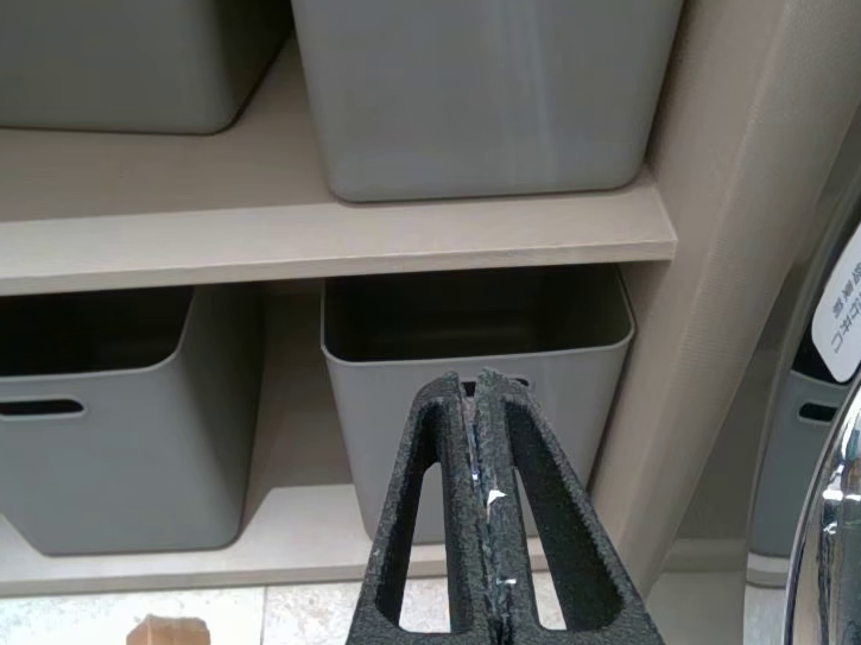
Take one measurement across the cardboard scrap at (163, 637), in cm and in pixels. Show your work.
Actual size ≈ 8.7 cm
Edges: (126, 642), (209, 633)
Apparent size = sqrt((209 - 126)^2 + (642 - 633)^2) = 83 px
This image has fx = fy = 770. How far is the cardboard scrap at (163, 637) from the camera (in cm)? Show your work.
Depth = focal length * actual size / apparent size = 770 * 8.7 / 83 = 80.7 cm
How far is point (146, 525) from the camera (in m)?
0.798
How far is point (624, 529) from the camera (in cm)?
70.5
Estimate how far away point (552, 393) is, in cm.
64.8
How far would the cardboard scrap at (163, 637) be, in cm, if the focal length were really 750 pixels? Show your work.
Depth = focal length * actual size / apparent size = 750 * 8.7 / 83 = 78.6 cm
